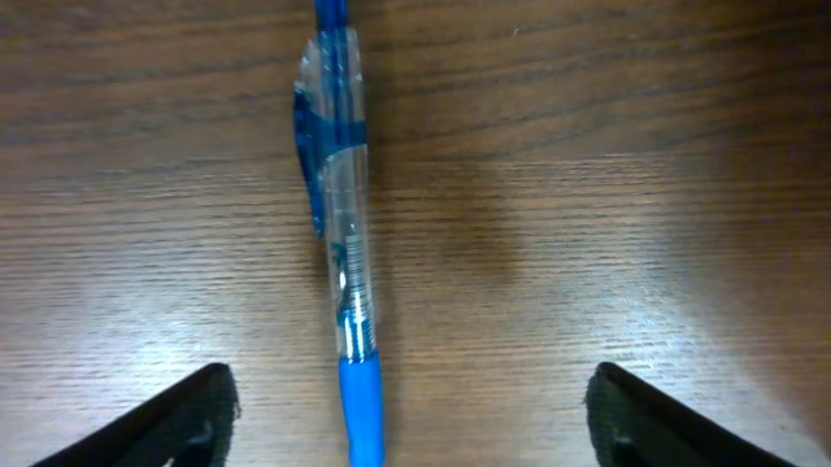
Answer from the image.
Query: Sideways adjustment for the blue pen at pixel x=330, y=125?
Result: left 18 millimetres
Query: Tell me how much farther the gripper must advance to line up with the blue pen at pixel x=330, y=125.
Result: approx. 22 millimetres
